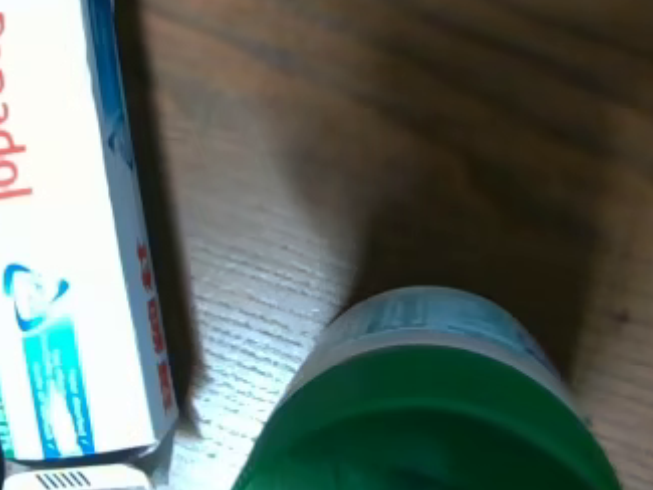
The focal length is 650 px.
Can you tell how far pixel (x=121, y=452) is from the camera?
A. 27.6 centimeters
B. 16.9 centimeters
B.

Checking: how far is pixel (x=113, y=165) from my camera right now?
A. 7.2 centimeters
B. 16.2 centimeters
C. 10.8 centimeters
B.

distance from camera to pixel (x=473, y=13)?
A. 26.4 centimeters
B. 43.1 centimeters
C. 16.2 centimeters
C.

